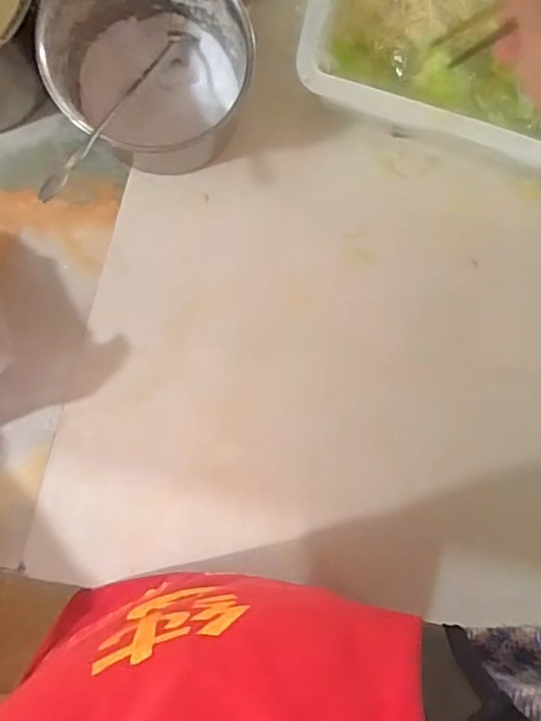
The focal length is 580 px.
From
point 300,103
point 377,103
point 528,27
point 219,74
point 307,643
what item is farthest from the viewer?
point 300,103

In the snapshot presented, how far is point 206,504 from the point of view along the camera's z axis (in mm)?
569

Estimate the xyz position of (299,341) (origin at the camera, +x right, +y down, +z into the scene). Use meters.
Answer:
(0.031, -0.020, 0.586)

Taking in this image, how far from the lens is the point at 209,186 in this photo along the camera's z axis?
0.558 metres

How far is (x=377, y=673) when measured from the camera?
0.866ft

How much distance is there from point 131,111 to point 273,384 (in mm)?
287

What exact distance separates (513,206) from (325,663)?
490mm

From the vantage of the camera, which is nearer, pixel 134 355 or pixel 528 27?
pixel 528 27

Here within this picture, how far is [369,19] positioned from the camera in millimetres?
528

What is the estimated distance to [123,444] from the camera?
56.9 centimetres

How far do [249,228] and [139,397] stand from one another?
193 millimetres

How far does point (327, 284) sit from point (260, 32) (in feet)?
0.846

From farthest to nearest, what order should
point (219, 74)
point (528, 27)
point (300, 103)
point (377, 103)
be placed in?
point (300, 103), point (219, 74), point (377, 103), point (528, 27)

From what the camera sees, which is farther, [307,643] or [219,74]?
[219,74]

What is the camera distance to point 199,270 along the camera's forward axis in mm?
567

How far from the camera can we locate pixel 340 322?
0.589 metres

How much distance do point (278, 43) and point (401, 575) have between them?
1.795 feet

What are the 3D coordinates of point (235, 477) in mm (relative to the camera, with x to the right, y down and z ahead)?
(-31, 112, 572)

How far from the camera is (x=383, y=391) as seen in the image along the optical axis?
599 millimetres

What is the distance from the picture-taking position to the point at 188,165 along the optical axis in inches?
21.74

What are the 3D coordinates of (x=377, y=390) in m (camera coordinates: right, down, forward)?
(0.113, 0.031, 0.597)

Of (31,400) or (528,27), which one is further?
(31,400)

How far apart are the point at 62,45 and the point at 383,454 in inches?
18.47
